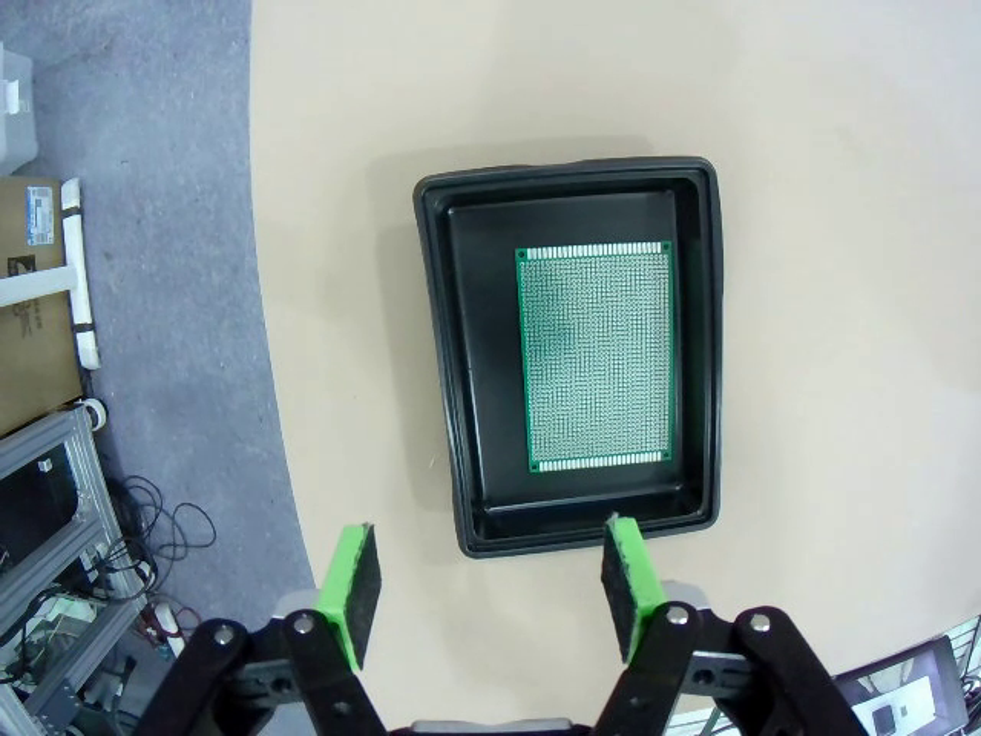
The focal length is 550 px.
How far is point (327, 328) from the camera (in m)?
0.279
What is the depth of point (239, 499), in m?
1.259
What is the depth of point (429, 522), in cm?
31.0
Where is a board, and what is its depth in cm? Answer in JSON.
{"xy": [598, 356], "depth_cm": 28.1}
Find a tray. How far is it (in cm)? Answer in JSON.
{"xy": [488, 370], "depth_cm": 28.2}
